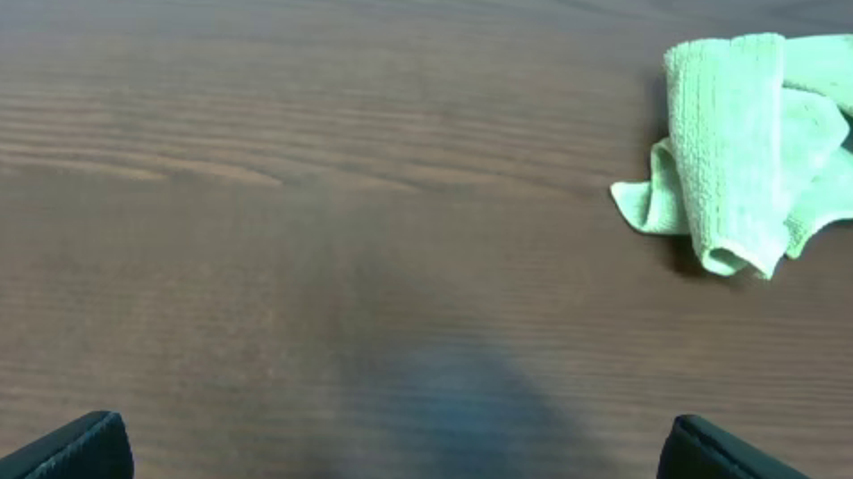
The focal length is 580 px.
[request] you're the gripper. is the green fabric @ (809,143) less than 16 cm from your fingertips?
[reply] No
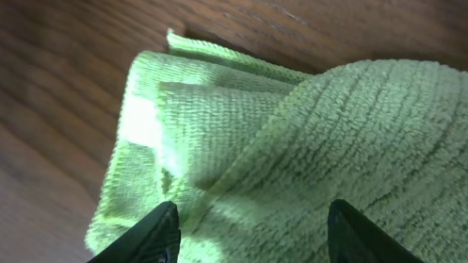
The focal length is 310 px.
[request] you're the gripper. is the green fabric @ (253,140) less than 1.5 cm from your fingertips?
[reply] No
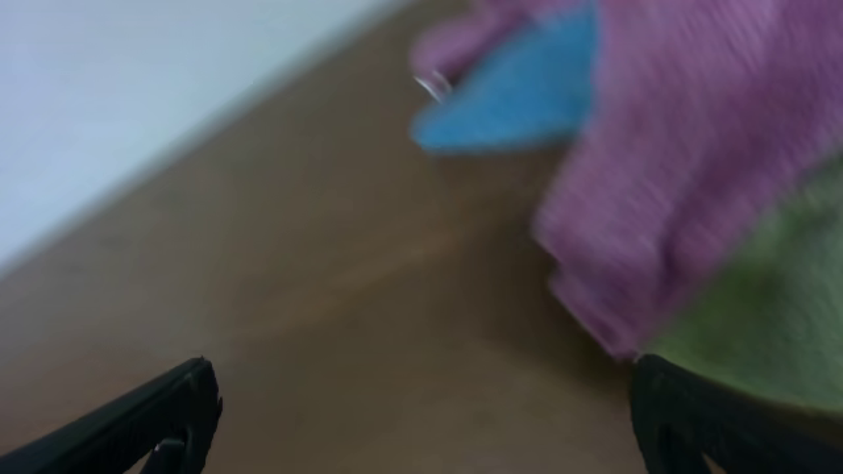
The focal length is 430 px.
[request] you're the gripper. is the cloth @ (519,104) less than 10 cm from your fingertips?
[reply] No
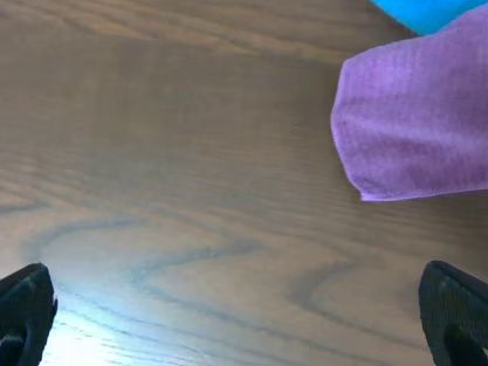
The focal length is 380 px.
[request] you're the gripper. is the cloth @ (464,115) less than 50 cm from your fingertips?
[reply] Yes
